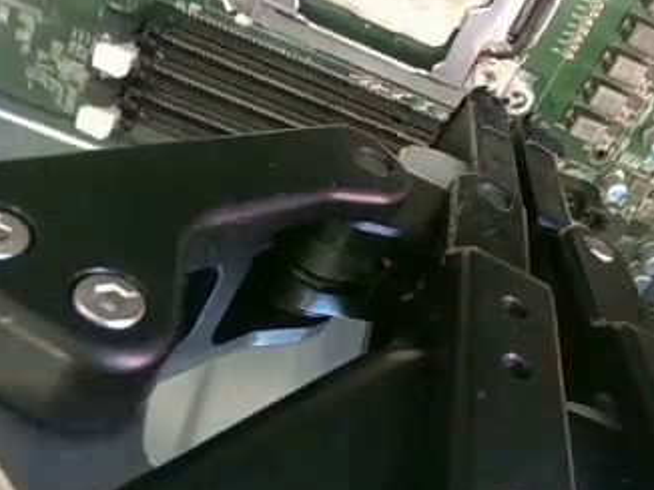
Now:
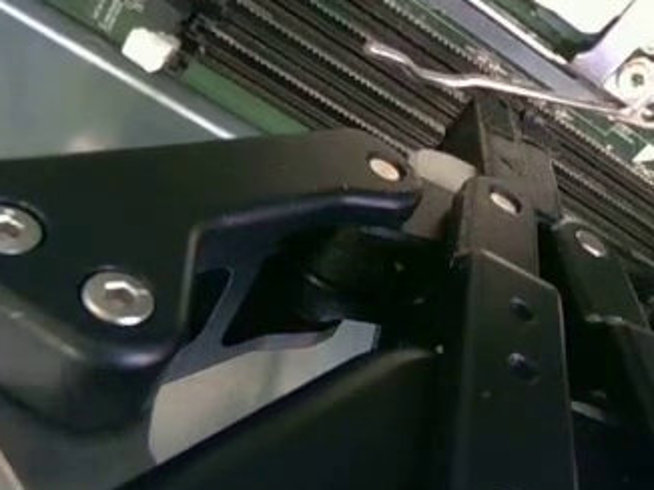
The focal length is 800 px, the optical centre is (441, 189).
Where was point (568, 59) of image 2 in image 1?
[428, 70]
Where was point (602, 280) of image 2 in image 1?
on the gripper
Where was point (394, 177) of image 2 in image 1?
moved
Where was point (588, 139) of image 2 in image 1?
hidden
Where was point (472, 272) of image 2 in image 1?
on the gripper
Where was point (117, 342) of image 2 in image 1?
on the gripper
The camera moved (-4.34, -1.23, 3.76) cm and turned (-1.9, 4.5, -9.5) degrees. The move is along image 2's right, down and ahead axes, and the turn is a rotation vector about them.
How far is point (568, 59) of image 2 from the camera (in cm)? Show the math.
In image 1: (428, 70)
Lens distortion: small
Without the rotation = (428, 70) rotated by (1.9, -4.5, 9.5) degrees = (387, 37)
Disparity in x = 387 - 568 = -181 px
Pixels from centre = 387 - 441 = -54 px
Depth = (focal length · move right - pixels from centre · move ahead) / disparity = (800 · (-4.34) - (-54) · 3.76) / (-181) = (-3472 - (-203.04)) / (-181) = -3268.96 / (-181) = 18.1 cm
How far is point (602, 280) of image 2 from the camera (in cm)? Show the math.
In image 1: it moves with the camera, so can't triangulate
Depth by eye ≈ 11.6 cm
